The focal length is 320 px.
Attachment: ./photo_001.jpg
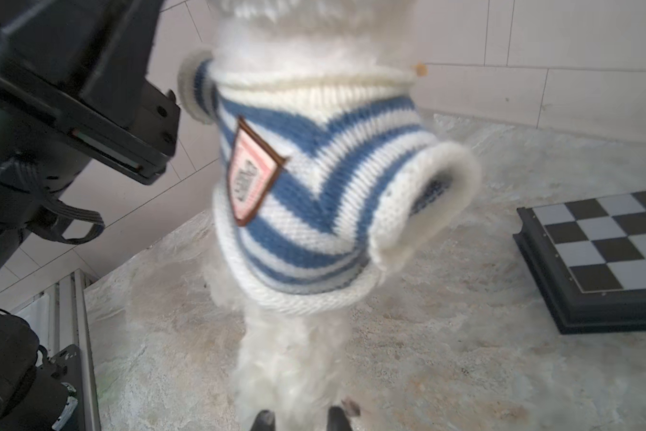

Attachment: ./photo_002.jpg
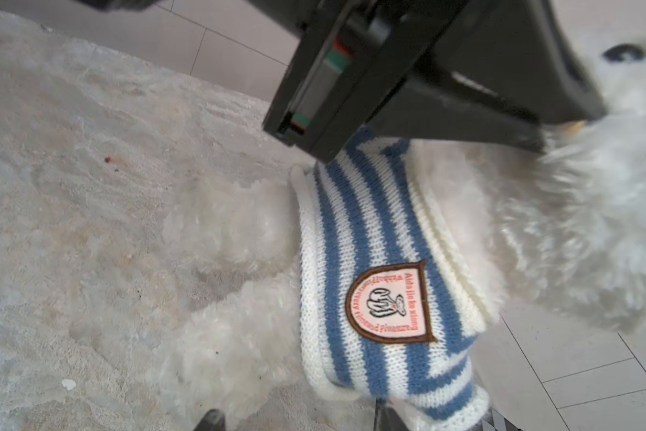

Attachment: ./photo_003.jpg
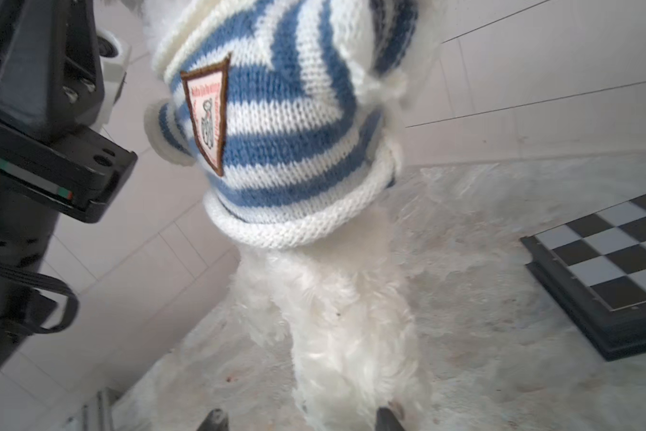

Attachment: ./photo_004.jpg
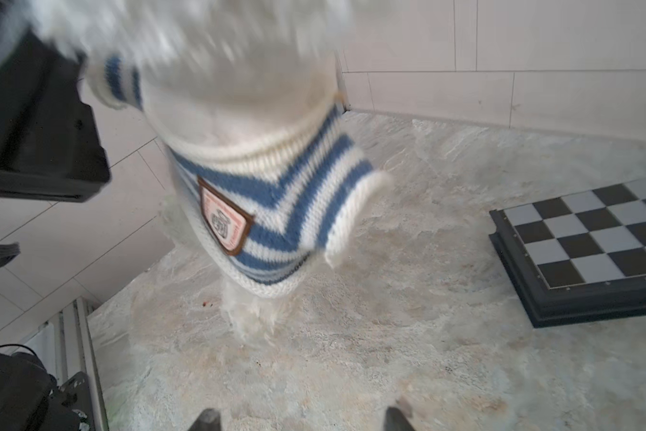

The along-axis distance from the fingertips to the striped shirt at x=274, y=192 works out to 5.5 centimetres.
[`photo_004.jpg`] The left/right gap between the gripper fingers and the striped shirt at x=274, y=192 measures 0.6 centimetres to the left.
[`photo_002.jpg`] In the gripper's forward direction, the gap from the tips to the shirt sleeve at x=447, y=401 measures 3.0 centimetres.
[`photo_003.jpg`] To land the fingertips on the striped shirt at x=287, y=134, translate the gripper 0.0 centimetres to the left, 7.3 centimetres up and 3.0 centimetres forward.
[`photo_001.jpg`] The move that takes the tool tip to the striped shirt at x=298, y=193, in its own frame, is 0.3 centimetres to the right, 5.4 centimetres up and 3.8 centimetres forward.
